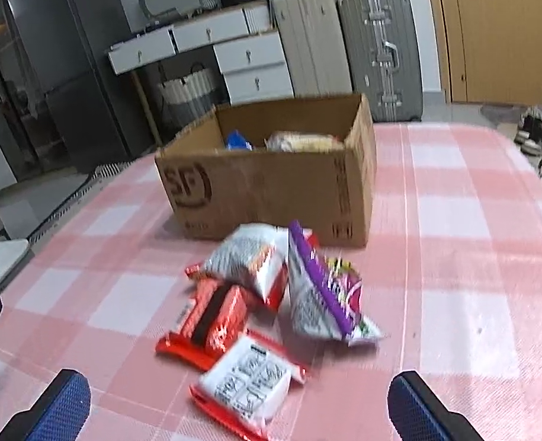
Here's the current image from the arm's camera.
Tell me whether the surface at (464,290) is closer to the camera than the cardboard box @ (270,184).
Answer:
Yes
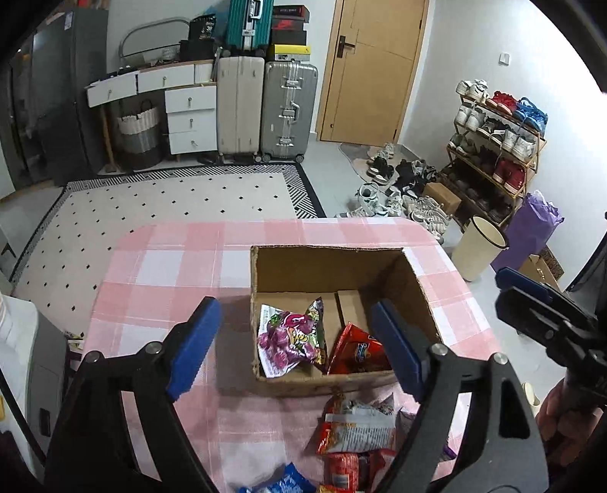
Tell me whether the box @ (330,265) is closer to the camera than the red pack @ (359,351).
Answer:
No
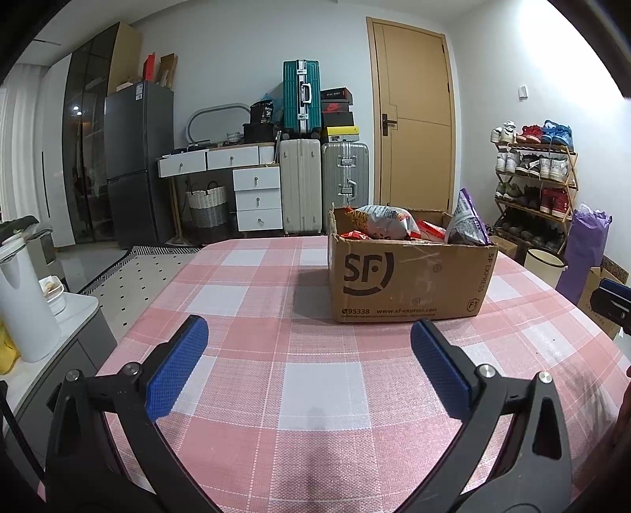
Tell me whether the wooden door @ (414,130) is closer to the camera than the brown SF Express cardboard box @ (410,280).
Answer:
No
